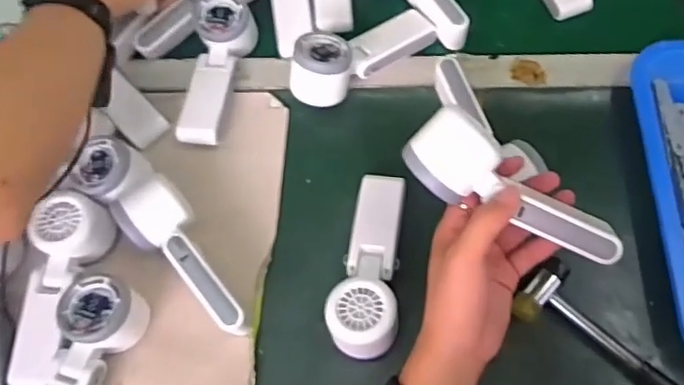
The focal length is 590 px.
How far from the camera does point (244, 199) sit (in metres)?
0.597

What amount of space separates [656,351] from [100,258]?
513 millimetres

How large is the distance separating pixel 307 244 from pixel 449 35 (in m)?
0.277

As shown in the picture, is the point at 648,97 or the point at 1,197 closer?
the point at 1,197

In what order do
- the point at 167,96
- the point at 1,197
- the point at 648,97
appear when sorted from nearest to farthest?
the point at 1,197 < the point at 648,97 < the point at 167,96

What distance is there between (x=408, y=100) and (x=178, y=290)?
29.5 cm

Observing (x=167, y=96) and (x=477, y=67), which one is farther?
(x=167, y=96)

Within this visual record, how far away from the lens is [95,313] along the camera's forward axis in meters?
0.522

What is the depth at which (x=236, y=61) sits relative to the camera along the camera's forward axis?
63.8 centimetres

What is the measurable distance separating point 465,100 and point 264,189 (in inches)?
8.57

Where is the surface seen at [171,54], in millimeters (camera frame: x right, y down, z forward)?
(-187, -155, 677)

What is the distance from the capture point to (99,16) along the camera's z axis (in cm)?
53.6

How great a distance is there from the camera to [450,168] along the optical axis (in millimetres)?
417

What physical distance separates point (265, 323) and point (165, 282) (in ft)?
0.332

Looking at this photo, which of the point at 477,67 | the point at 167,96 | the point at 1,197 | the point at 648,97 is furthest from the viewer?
the point at 167,96

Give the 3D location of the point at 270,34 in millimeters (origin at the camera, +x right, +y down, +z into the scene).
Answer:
(-78, -179, 674)

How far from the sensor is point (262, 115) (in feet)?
2.057

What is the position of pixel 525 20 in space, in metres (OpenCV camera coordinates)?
(0.211, -0.197, 0.650)

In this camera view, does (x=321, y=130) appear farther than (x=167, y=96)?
No

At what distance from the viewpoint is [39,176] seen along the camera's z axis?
0.417m

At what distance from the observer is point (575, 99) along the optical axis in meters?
0.599

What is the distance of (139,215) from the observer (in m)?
0.544

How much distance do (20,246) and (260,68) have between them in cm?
29.7
